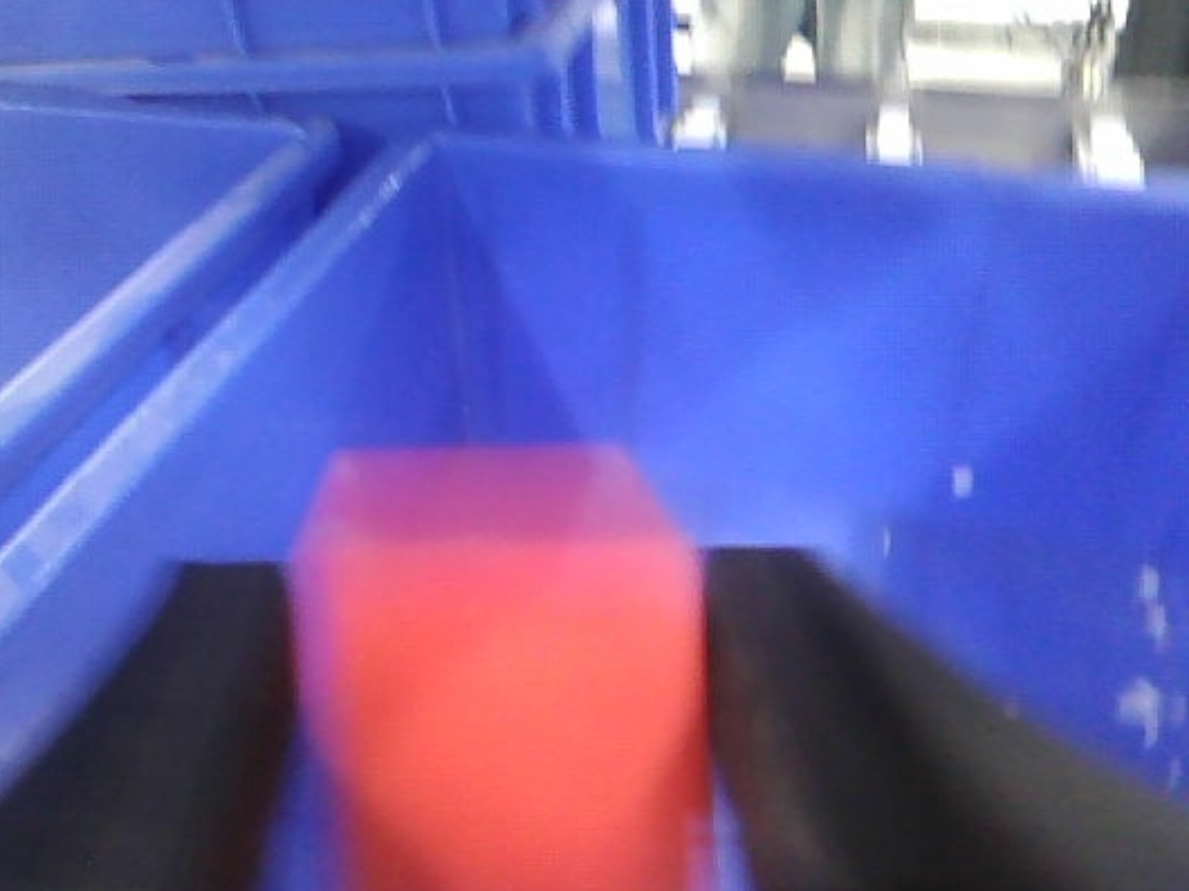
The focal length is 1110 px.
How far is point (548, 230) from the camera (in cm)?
48.5
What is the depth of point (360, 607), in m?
0.095
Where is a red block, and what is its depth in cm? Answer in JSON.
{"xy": [499, 604], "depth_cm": 9.5}
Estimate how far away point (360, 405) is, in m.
0.431
